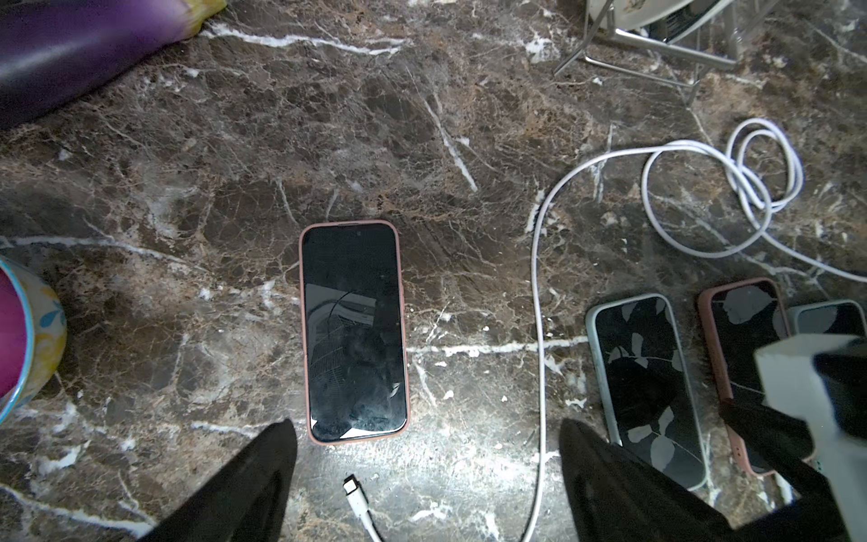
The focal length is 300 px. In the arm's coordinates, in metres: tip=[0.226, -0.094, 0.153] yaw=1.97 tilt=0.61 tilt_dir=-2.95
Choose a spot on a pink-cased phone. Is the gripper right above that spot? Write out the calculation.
Pink-cased phone: pixel (350, 222)
Going straight down, the gripper lands at: (400, 358)
Offset right in the picture ≈ -0.038 m
Offset up in the picture ≈ 0.095 m
Picture right, in the arm's axes = (cos(yaw), sin(yaw)) = (cos(1.97), sin(1.97)) = (-0.389, 0.921)
Picture up, in the arm's axes = (-sin(yaw), cos(yaw)) = (-0.921, -0.389)
Move = offset right × picture right + offset up × picture up = -0.038 × (-0.389, 0.921) + 0.095 × (-0.921, -0.389) = (-0.073, -0.072) m
New position = tip + move = (0.226, -0.094) + (-0.073, -0.072) = (0.153, -0.166) m
Length of the move = √((-0.073)² + (-0.072)²) = 0.103 m
Lined up (within 0.02 m)? 0.103 ≥ 0.02, so no
